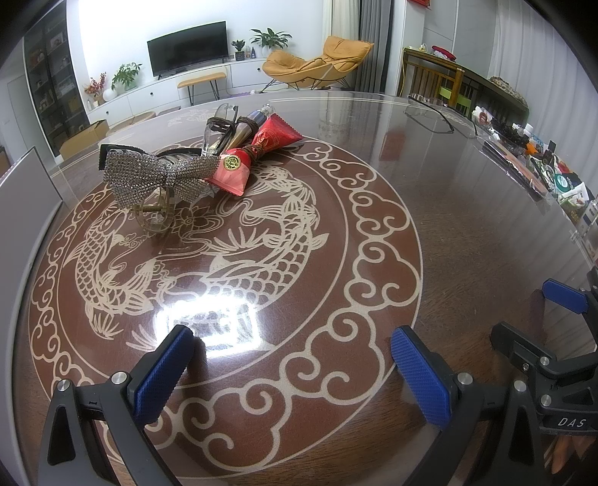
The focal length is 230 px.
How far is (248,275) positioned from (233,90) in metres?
2.70

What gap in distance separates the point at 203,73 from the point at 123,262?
2.67 metres

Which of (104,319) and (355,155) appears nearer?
(104,319)

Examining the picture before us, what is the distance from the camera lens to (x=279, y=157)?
0.729 feet

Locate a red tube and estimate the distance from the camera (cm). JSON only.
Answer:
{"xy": [259, 153], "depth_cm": 19.9}

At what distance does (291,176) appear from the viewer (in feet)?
0.66

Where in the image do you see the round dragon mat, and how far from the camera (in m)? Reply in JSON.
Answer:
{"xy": [335, 263], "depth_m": 0.141}

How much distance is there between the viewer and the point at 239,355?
0.10 meters

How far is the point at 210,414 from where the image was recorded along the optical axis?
83 millimetres

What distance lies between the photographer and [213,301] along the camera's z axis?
4.83 inches

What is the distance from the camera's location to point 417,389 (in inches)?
2.85

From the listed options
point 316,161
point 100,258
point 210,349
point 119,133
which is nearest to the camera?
point 210,349

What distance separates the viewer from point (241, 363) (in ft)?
0.33

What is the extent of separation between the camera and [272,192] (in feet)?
0.61

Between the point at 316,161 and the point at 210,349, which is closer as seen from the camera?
the point at 210,349

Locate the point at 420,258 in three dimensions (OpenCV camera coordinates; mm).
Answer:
(84, 9, 146)

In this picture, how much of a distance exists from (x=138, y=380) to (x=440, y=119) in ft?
1.90

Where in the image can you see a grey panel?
(19,210)

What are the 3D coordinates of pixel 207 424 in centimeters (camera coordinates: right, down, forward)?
(-4.2, 8.4, 7.9)

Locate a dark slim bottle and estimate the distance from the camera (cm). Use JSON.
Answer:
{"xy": [246, 126], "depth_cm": 23.8}

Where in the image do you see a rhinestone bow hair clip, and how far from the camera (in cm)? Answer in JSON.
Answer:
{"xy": [152, 178], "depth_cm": 12.2}

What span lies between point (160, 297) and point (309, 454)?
0.12m
